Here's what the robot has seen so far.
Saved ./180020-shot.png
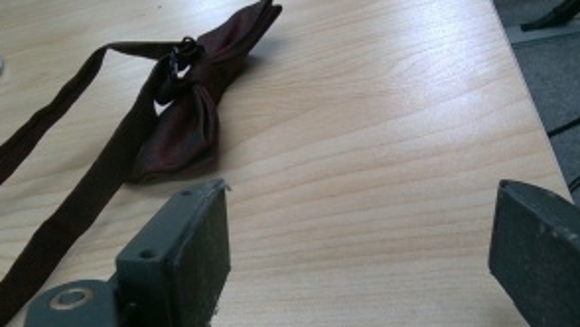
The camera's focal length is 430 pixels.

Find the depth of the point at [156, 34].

approx. 0.311 metres

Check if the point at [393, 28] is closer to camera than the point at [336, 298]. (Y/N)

N

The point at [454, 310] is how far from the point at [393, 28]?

approx. 0.155 metres

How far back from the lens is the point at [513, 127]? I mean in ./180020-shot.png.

approx. 0.150 metres

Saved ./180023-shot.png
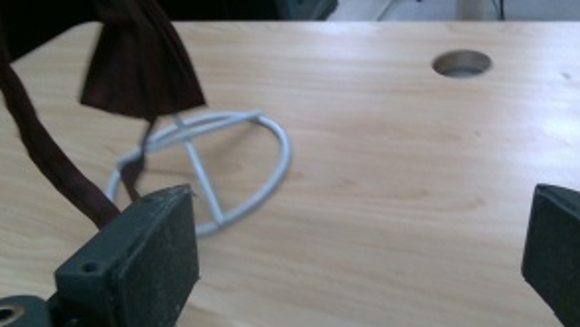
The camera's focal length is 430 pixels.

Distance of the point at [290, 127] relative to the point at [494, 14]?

approx. 1.455 metres

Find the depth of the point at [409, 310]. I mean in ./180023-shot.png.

approx. 0.202 metres

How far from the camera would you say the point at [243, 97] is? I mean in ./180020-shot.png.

approx. 0.222 metres

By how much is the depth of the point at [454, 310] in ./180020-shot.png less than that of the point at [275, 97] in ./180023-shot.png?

0.267 metres

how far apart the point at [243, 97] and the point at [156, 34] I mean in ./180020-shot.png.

approx. 0.126 metres

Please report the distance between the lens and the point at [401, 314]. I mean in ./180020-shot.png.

approx. 0.118 metres

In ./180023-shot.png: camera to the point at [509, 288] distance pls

approx. 0.197 metres

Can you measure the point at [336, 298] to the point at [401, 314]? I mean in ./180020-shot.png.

approx. 0.021 metres

